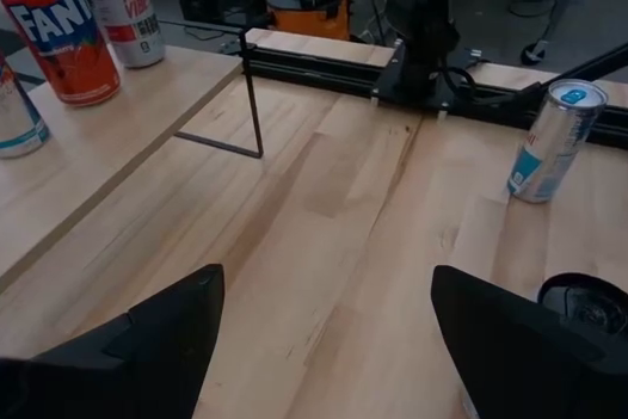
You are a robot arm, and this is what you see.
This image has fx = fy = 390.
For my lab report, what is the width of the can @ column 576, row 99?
roughly 0.051 metres

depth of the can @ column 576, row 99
roughly 0.378 metres

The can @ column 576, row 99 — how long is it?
roughly 0.140 metres

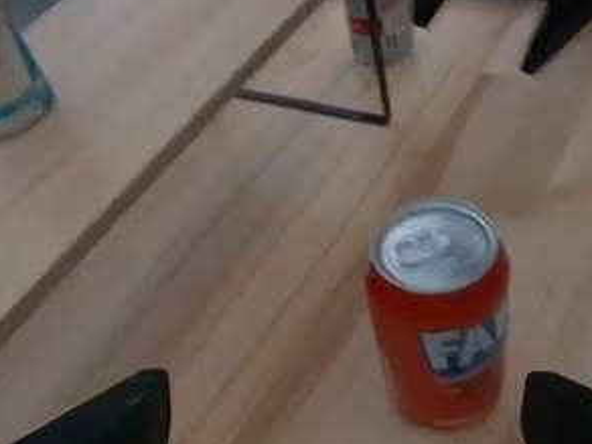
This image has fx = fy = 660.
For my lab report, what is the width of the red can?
roughly 0.059 metres

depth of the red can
roughly 0.279 metres

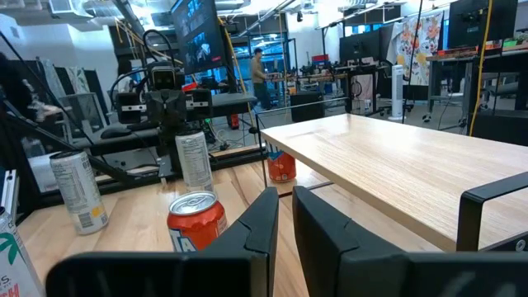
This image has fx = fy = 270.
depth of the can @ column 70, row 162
roughly 0.464 metres

